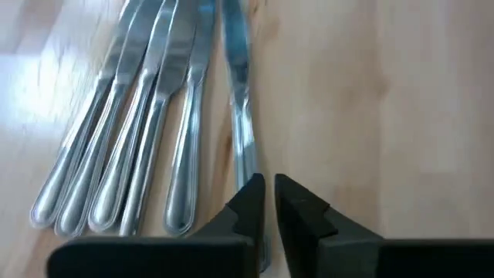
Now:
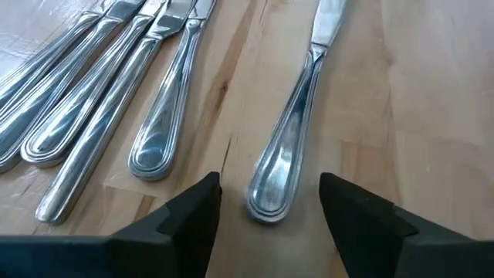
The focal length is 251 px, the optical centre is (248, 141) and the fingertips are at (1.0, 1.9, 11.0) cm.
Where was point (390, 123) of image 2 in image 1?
[378, 162]
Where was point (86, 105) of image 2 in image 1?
[123, 175]
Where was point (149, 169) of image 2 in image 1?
[179, 230]
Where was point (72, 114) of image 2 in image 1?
[115, 185]
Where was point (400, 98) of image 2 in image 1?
[389, 134]
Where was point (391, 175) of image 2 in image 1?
[376, 216]
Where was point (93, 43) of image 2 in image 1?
[113, 108]
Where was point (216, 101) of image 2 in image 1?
[224, 158]
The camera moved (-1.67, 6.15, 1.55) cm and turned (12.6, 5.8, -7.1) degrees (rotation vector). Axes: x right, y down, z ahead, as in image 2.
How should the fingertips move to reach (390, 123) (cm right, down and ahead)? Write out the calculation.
Same point in image 1: (378, 162)
Lens distortion: small
With the camera's turn undone = (378, 162) rotated by (-12.6, -5.8, 7.1) degrees = (346, 232)
Shift in y = 232 - 123 = 109 px
Pixels from centre = 232 - 141 = 91 px
Depth = (focal length * move down - pixels from centre * move ahead) / shift = (251 * 6.15 - 91 * 1.55) / 109 = (1543.65 - 141.05) / 109 = 1402.6 / 109 = 12.9 cm
Right of the camera = (x - centre x) * depth / focal length = (390 - 248) * 12.9 / 251 = 7.3 cm
Down from the camera = (y - centre y) * depth / focal length = (123 - 141) * 12.9 / 251 = -0.9 cm
Offset = (right, down, depth) - fingertips = (7.3, -0.9, 12.9) - (1.0, 1.9, 11.0) = (6.3, -2.8, 1.9) cm
Between the fingers? no
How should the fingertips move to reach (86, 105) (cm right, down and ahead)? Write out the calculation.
Same point in image 1: (123, 175)
Lens distortion: small
With the camera's turn undone = (123, 175) rotated by (-12.6, -5.8, 7.1) degrees = (75, 218)
Shift in y = 218 - 105 = 113 px
Pixels from centre = 218 - 141 = 77 px
Depth = (focal length * move down - pixels from centre * move ahead) / shift = (251 * 6.15 - 77 * 1.55) / 113 = (1543.65 - 119.35) / 113 = 1424.3 / 113 = 12.6 cm
Right of the camera = (x - centre x) * depth / focal length = (86 - 248) * 12.6 / 251 = -8.1 cm
Down from the camera = (y - centre y) * depth / focal length = (105 - 141) * 12.6 / 251 = -1.8 cm
Offset = (right, down, depth) - fingertips = (-8.1, -1.8, 12.6) - (1.0, 1.9, 11.0) = (-9.1, -3.7, 1.6) cm
Between the fingers? no
